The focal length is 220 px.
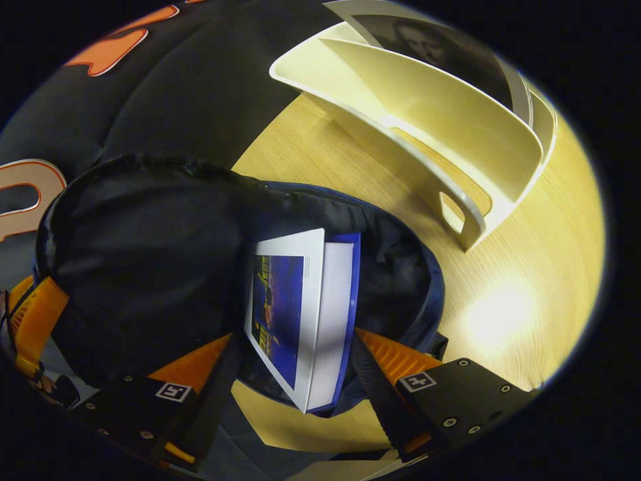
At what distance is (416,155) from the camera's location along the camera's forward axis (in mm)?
98

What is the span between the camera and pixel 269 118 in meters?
0.446

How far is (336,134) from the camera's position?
1.078ft

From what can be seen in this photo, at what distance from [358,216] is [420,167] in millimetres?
133

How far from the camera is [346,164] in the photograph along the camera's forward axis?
1.014 ft

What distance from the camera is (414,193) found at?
0.792 ft

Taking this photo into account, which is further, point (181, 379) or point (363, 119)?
point (363, 119)

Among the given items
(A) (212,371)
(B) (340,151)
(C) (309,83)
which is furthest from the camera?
(B) (340,151)

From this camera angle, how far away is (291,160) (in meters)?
0.377

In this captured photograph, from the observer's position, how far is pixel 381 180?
271mm

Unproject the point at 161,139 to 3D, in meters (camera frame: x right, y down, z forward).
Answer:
(-0.298, -0.234, 0.291)

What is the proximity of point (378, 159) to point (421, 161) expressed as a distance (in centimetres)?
18.8

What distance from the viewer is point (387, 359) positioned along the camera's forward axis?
0.096 meters

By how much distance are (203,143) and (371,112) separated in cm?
35.4

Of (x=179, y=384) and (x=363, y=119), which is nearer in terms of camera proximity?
(x=179, y=384)

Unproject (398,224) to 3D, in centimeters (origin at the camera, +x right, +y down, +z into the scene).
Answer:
(8.4, -1.9, 22.0)

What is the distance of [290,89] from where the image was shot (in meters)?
0.377

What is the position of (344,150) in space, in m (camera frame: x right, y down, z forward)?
(0.043, -0.161, 0.314)

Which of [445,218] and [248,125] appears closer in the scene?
[445,218]

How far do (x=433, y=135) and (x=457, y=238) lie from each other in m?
0.149

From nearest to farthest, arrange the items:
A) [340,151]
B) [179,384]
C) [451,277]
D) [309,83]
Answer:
[179,384] < [309,83] < [451,277] < [340,151]

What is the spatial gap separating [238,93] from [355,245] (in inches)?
17.61

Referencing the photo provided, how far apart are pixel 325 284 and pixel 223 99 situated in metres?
0.462
